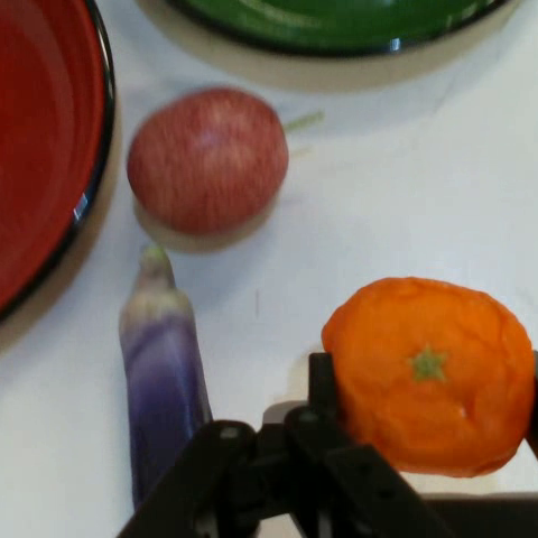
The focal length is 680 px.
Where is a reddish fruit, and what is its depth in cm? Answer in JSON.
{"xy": [206, 167], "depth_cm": 26.0}
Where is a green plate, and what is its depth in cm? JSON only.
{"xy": [304, 27], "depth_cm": 31.8}
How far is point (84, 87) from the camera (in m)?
0.30
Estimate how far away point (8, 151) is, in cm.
31.3
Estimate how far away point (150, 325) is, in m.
0.24
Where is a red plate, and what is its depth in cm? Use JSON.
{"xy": [27, 70], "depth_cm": 32.0}
